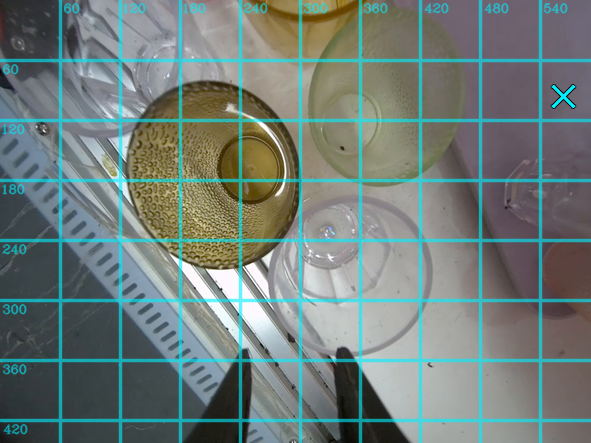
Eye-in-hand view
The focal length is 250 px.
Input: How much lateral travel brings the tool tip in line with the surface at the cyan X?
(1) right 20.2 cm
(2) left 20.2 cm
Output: 1
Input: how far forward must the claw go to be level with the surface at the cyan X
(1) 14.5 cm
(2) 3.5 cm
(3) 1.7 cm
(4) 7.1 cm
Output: 1
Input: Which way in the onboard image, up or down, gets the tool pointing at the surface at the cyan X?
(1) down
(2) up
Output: 2
